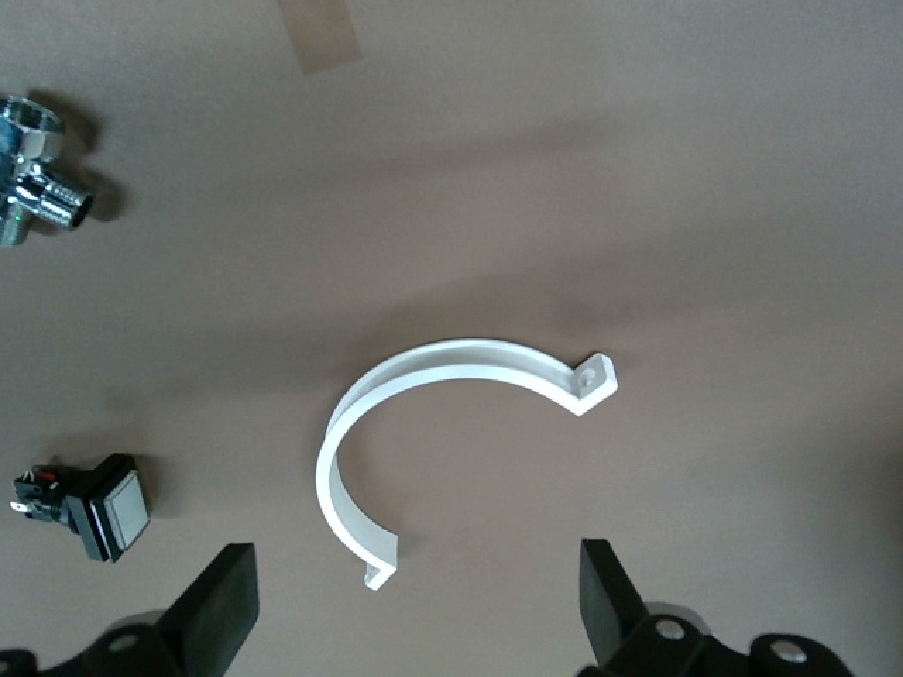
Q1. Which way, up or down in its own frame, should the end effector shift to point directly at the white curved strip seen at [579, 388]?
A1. up

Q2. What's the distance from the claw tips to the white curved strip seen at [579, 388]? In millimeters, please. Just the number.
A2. 130

